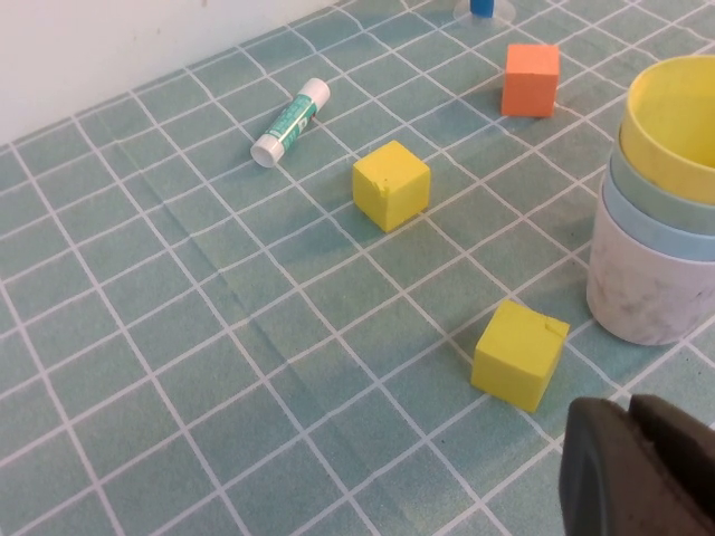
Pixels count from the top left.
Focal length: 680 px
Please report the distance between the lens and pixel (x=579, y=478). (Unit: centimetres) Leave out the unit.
10.6

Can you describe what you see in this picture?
I see a greenish-grey surface marked with a grid of light lines, holding yellow and orange blocks, a small green and white tube, and some nested cups, with dark gripper fingers at the lower right.

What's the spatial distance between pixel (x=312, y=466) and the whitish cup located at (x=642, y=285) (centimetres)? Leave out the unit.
18.1

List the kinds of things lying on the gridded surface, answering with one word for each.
Blocks, cups, tube

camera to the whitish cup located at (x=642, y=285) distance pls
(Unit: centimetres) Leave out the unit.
32.0

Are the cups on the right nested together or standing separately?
Nested together

